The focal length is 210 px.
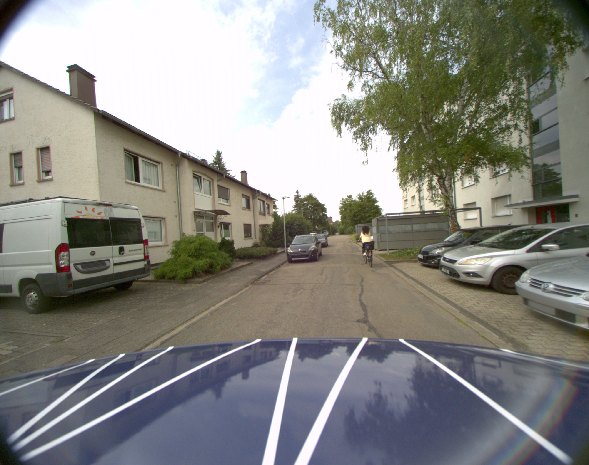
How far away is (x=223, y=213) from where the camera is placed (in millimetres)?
12920

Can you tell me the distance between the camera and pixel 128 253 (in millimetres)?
5645

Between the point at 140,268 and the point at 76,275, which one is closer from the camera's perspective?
the point at 76,275

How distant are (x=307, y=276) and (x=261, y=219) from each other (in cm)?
1491

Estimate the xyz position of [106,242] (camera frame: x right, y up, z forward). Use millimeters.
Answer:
(-4676, -181, 5124)

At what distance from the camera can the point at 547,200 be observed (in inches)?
398

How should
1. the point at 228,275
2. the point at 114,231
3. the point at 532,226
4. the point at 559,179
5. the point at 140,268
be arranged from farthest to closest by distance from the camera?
1. the point at 532,226
2. the point at 559,179
3. the point at 228,275
4. the point at 140,268
5. the point at 114,231

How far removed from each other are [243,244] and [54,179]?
1204cm

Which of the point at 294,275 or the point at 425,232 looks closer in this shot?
the point at 294,275

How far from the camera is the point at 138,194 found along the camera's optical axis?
9.06 meters

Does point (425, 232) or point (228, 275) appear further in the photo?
point (425, 232)

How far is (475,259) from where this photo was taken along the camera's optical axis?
5.00 metres

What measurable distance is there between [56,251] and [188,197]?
24.3 ft

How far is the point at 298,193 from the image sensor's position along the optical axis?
180 feet

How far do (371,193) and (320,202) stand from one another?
63.2 ft

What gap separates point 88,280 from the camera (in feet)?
15.6

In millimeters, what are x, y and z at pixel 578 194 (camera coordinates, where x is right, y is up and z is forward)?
(12896, 1831, 9440)

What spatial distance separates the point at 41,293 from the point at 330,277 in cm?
738

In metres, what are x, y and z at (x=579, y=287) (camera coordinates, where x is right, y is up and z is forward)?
(3.79, -0.70, 2.76)

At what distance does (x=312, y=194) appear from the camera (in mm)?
52640

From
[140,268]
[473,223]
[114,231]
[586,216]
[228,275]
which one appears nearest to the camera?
[114,231]

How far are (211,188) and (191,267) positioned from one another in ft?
26.0

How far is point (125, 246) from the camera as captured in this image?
5538 mm
